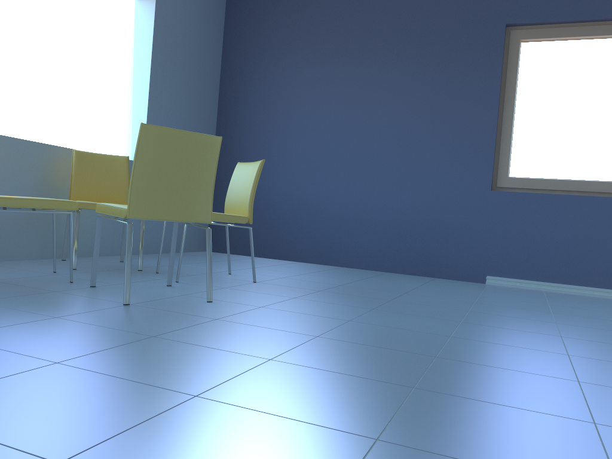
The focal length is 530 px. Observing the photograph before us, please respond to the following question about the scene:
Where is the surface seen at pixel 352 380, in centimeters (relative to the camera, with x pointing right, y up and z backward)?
(11, -37, -130)

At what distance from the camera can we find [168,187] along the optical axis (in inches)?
83.6

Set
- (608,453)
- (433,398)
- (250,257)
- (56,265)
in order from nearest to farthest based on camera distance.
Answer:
(608,453) → (433,398) → (56,265) → (250,257)

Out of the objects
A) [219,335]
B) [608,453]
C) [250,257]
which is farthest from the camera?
[250,257]

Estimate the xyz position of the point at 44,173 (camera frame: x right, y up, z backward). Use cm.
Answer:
(-160, 34, -324)

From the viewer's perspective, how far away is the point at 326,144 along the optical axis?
4.55m

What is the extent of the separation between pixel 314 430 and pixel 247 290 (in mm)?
1720

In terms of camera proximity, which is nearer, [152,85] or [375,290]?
[375,290]

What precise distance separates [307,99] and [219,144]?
100 inches

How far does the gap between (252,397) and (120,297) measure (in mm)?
1254

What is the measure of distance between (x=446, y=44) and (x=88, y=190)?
2880mm

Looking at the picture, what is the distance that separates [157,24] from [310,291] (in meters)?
2.56

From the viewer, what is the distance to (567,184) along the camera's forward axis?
153 inches

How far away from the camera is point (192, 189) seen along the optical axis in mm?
2186

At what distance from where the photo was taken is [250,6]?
4842mm

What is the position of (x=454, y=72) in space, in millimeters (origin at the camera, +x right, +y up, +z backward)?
(1163, 1228, -4149)

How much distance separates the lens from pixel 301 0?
4648 millimetres

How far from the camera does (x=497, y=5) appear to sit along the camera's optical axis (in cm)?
403

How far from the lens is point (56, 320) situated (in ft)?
5.52

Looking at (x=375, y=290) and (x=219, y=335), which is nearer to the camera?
(x=219, y=335)

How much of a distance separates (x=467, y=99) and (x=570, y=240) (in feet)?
4.28

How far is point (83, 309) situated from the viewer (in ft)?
6.20

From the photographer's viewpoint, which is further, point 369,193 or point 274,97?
point 274,97
